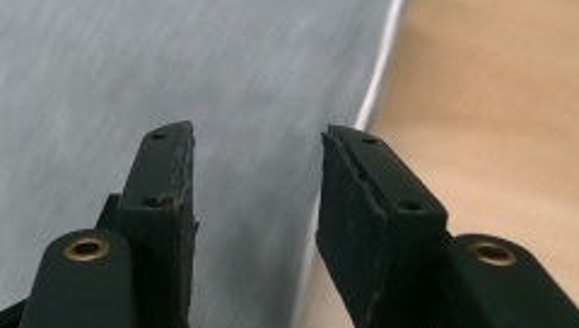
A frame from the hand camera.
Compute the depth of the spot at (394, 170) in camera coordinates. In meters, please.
0.088
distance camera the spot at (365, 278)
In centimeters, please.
8.4
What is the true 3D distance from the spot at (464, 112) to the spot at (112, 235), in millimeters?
138
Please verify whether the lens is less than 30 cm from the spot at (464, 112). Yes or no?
yes
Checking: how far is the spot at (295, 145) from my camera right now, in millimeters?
149
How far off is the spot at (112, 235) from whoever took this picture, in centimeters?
7.1
